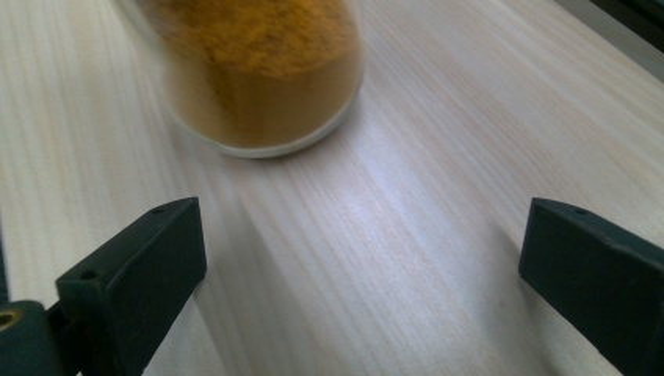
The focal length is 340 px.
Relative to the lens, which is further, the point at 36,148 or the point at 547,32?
the point at 547,32

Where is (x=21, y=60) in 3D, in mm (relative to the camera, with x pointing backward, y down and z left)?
(-134, -50, 123)

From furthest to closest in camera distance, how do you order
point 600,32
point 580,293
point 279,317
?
point 600,32
point 279,317
point 580,293

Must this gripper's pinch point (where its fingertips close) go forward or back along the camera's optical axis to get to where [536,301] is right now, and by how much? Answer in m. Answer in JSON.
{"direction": "back", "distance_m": 0.020}

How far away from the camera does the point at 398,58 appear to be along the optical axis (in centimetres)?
13.6

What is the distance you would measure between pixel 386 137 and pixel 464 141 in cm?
2.7

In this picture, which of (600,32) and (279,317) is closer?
(279,317)

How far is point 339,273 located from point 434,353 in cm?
3.3

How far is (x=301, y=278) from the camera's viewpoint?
0.098m

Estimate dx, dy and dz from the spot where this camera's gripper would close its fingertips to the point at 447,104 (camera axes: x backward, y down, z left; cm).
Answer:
(-1.4, -3.7, -3.4)

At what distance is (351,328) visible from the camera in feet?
0.301

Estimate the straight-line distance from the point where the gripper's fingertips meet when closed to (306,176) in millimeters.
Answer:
20

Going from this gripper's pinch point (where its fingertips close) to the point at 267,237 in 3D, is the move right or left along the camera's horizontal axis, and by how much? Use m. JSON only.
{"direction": "left", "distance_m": 0.028}

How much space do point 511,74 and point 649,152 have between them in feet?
0.174

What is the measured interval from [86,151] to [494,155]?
0.140 meters

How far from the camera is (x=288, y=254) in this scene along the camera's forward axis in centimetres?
10.1

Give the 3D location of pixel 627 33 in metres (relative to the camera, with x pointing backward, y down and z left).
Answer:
(-0.142, -0.064, -0.124)

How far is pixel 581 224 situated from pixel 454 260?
1.45 inches

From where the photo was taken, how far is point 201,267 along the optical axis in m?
0.090

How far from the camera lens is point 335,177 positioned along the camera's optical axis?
112 mm

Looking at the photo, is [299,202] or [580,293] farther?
[299,202]

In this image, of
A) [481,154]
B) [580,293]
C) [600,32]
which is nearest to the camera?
[580,293]

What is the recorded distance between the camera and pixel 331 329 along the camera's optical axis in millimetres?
92

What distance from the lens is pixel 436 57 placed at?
0.448ft

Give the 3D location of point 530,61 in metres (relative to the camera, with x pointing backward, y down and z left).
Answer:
(-0.136, -0.050, -0.080)

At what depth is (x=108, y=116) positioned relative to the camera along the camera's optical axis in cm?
12.3

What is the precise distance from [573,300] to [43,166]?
158 millimetres
